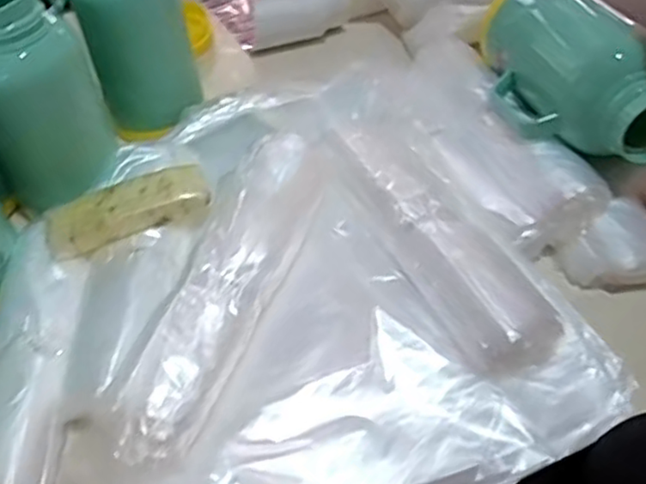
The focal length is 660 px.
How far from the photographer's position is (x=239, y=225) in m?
0.620

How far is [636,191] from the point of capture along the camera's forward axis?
717 millimetres

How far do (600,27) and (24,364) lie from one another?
660 mm

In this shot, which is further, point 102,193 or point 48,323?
point 102,193

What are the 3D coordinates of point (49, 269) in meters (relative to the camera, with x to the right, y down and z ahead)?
(-0.279, 0.029, 0.662)

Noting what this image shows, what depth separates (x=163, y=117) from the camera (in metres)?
0.885

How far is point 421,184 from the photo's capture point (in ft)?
2.228

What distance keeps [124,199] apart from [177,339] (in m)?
0.205

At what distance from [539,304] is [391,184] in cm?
18.4

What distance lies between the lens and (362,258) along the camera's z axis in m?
0.666

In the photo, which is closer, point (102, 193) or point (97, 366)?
point (97, 366)

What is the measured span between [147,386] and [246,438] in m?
0.090

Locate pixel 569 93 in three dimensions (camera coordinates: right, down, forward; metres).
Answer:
(0.257, -0.155, 0.712)

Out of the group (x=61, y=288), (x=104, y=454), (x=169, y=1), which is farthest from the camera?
(x=169, y=1)

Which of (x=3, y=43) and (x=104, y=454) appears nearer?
(x=104, y=454)

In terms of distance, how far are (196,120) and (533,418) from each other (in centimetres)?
53.2

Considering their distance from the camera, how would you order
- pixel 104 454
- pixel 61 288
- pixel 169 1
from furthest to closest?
pixel 169 1 → pixel 61 288 → pixel 104 454

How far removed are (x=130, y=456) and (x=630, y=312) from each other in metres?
0.482

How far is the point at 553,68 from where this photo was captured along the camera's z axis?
0.740 meters

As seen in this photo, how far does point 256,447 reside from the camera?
53.3 centimetres

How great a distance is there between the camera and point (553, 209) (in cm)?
66.1

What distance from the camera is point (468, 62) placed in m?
0.859

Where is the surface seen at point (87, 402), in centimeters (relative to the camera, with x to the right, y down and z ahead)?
(-20.8, 14.2, 57.5)
